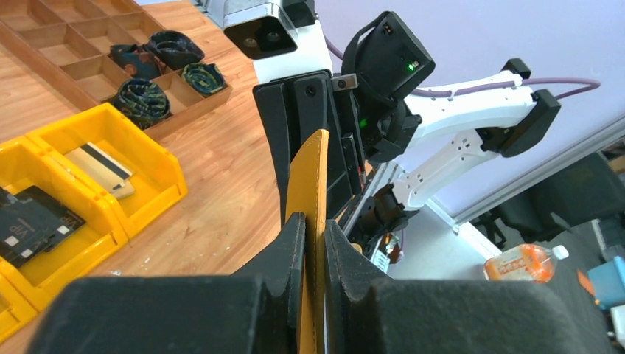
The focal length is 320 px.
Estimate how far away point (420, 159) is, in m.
0.951
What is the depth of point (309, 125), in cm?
22.1
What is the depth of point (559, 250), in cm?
79.8
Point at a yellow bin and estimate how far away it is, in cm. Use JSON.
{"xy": [100, 127], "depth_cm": 50.3}
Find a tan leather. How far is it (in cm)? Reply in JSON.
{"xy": [309, 165], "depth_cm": 14.8}
